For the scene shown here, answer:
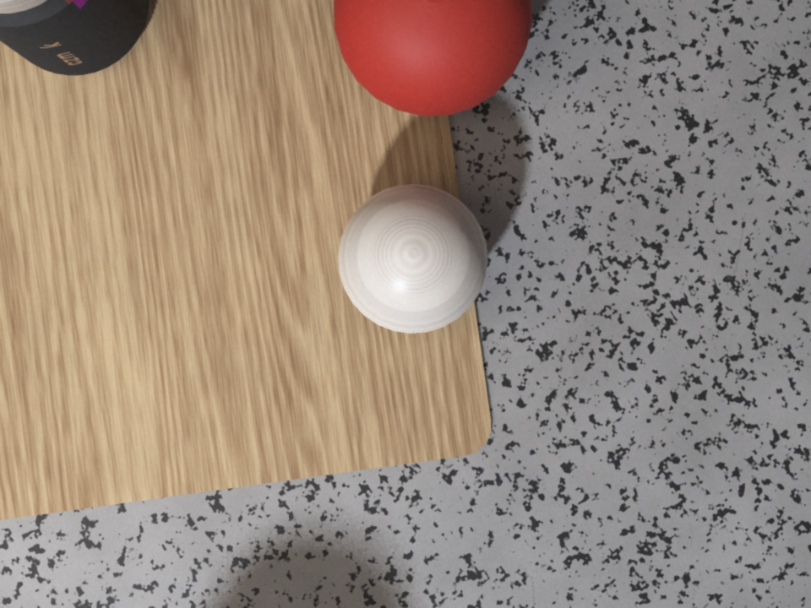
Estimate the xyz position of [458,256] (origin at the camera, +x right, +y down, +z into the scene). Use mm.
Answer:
(19, -17, 397)

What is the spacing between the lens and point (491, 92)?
1.347 ft

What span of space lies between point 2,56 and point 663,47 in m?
0.271

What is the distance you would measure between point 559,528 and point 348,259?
143mm

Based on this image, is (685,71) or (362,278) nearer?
(362,278)

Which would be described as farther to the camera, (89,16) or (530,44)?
(530,44)

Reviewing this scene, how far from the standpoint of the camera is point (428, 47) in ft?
1.265

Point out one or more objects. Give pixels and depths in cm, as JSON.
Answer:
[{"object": "ball", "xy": [412, 258], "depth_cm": 39.1}]

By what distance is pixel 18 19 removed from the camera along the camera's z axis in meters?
0.371

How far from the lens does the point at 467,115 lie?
45.2 centimetres

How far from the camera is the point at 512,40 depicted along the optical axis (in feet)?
1.301

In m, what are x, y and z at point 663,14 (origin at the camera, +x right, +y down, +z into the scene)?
(0.106, -0.119, 0.453)

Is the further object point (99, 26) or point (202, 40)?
point (202, 40)

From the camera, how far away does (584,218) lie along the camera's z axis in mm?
451

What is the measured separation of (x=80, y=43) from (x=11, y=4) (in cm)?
5.0

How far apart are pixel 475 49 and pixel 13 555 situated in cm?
27.2

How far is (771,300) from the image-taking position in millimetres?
450

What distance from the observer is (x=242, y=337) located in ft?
1.469
